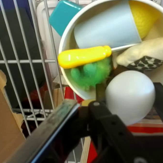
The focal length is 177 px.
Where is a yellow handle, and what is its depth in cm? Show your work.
Pixel: (84, 57)
Opposite edges: (58, 61), (111, 51)
Span in pixels = sqrt((111 - 58)**2 + (61 - 51)**2) = 54 px
Real span ~ 5.5 cm
Distance from the camera = focal length * real span / span in pixels = 177 * 5.5 / 54 = 18.0 cm
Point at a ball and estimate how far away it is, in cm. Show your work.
Pixel: (130, 96)
Opposite edges: (112, 79), (149, 111)
Span in pixels = sqrt((149 - 112)**2 + (111 - 79)**2) = 49 px
Real span ~ 4.2 cm
Distance from the camera = focal length * real span / span in pixels = 177 * 4.2 / 49 = 15.2 cm
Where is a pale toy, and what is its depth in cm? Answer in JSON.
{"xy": [149, 49], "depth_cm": 17.6}
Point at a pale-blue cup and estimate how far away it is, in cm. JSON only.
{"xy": [108, 25], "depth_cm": 17.5}
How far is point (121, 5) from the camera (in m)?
0.162
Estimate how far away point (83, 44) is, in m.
0.192
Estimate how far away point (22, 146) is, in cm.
8.7
